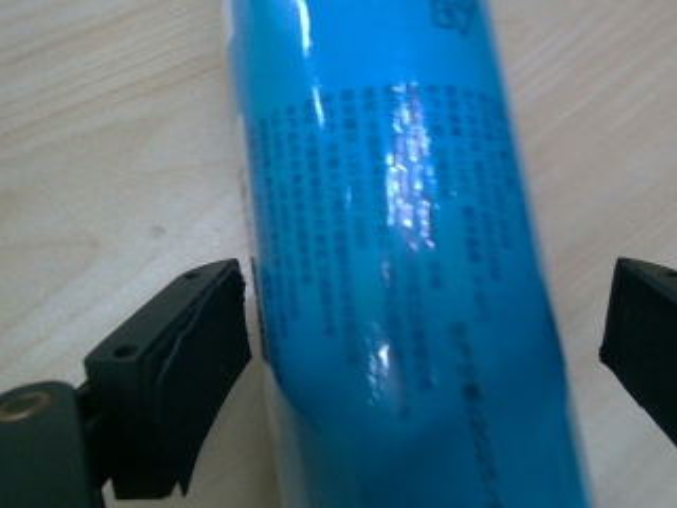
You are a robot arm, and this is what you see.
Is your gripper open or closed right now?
It's open.
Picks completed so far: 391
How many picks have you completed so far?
391 picks
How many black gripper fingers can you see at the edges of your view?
There are two black gripper fingers in view.
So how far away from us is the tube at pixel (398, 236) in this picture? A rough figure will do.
3 in
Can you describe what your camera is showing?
A shiny blue cylindrical object covered in small dark printed text lies on a light wood-grain surface, between two black gripper fingers.
